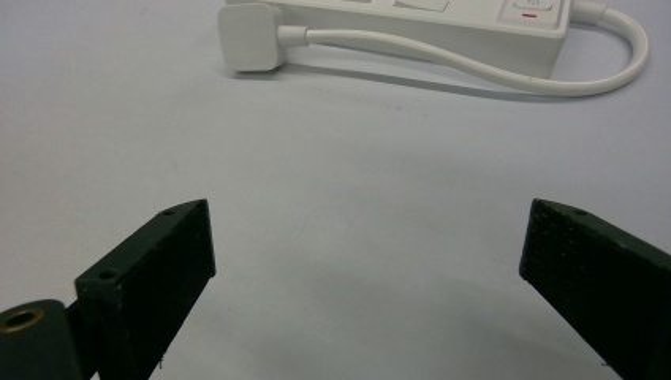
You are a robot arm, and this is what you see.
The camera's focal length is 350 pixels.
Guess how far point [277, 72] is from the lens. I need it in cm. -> Roughly 21.3 centimetres
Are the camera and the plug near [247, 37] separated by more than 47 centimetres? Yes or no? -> No
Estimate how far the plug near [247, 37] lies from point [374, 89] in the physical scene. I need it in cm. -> Roughly 7.9 centimetres
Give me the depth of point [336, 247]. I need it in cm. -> Roughly 13.5 centimetres
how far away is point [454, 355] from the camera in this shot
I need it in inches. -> Roughly 4.2 inches
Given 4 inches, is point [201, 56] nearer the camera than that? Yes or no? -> No
